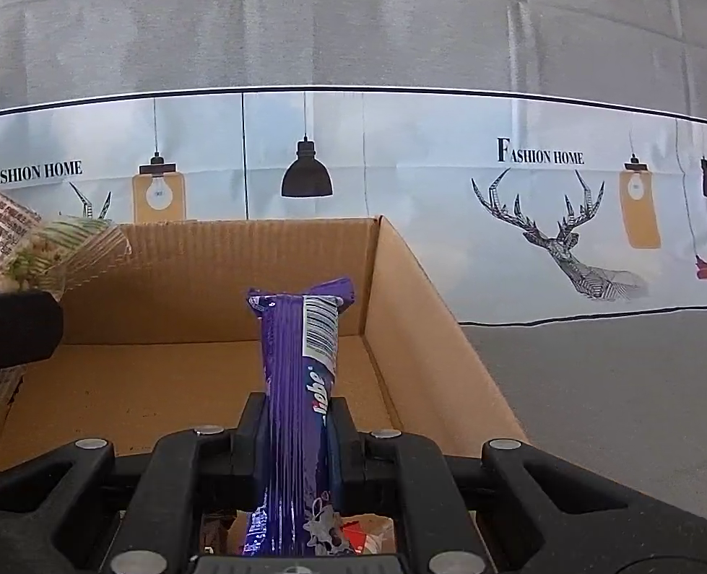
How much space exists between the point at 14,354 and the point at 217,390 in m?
0.259

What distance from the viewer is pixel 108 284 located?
1.197 ft

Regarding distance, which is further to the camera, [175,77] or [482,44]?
[482,44]

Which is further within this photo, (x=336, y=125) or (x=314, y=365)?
(x=336, y=125)

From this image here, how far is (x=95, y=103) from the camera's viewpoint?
52.6 centimetres

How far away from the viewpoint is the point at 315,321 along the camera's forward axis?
0.148 m

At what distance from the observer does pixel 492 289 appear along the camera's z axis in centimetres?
55.6

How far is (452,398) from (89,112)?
496mm

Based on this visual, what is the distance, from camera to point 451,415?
27.1 cm

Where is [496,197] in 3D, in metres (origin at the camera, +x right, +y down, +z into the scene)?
(0.178, -0.109, 0.645)

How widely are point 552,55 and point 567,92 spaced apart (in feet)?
0.170

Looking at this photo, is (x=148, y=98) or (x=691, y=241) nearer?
(x=148, y=98)

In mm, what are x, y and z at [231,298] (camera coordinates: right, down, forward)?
(-90, 9, 391)

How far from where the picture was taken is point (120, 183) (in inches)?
21.98

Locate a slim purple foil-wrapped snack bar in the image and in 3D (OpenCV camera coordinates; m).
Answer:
(296,375), at (-0.014, 0.022, 0.134)

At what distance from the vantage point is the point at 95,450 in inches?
3.23

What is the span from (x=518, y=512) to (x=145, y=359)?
361 mm

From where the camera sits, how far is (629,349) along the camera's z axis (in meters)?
0.485
